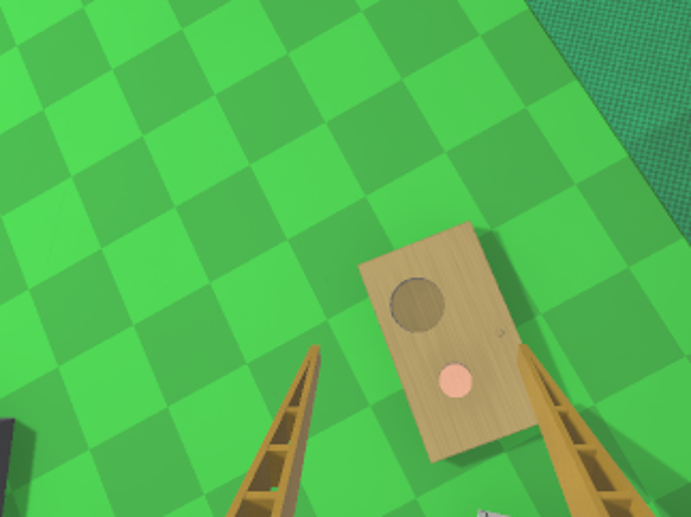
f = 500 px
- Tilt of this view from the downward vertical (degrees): 13°
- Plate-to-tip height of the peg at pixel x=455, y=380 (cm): 1 centimeter
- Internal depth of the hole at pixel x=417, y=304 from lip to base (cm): 1 centimeter
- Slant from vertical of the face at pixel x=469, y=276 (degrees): 90°
